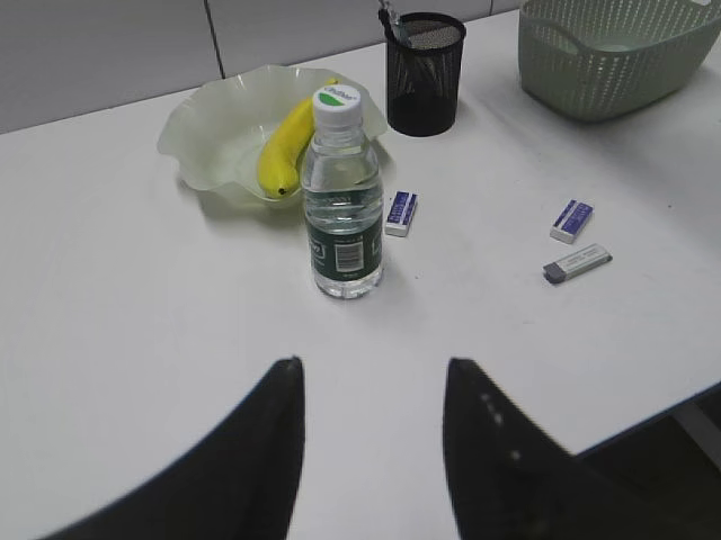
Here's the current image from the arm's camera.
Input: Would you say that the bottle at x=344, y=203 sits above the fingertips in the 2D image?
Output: yes
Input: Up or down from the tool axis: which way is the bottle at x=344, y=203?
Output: down
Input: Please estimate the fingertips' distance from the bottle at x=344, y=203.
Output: 0.255 meters
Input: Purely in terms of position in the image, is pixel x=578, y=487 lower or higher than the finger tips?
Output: lower
